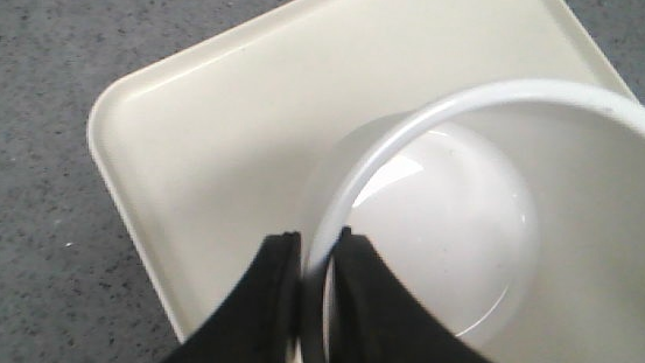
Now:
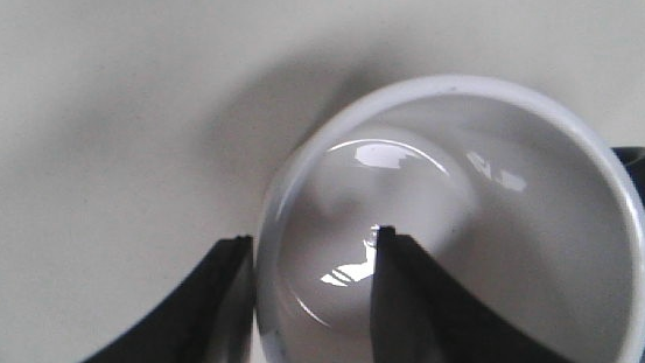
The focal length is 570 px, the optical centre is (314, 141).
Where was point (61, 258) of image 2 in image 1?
[234, 209]
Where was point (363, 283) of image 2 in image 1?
[419, 246]
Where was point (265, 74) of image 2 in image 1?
[365, 118]
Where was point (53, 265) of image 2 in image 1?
[229, 212]
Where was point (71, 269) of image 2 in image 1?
[239, 216]
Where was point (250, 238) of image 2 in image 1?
on the gripper
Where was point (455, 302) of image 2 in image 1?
on the gripper
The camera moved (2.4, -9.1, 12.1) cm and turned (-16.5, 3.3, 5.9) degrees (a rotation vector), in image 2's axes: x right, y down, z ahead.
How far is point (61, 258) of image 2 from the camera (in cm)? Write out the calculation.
Same point in image 1: (234, 209)
Lens distortion: small
With the camera's turn undone = (234, 209) rotated by (16.5, -3.3, -5.9) degrees = (199, 54)
Shift in y = 54 - 258 = -204 px
Pixels from centre = 54 - 141 = -87 px
Depth = (focal length · move down - pixels from centre · move ahead) / shift = (570 · (-9.1) - (-87) · 12.1) / (-204) = (-5187 - (-1052.7)) / (-204) = -4134.3 / (-204) = 20.3 cm
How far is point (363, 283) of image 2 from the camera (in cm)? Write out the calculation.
Same point in image 1: (419, 246)
Lens distortion: small
With the camera's turn undone = (419, 246) rotated by (16.5, -3.3, -5.9) degrees = (386, 71)
Shift in y = 71 - 283 = -212 px
Pixels from centre = 71 - 141 = -70 px
Depth = (focal length · move down - pixels from centre · move ahead) / shift = (570 · (-9.1) - (-70) · 12.1) / (-212) = (-5187 - (-847)) / (-212) = -4340 / (-212) = 20.5 cm
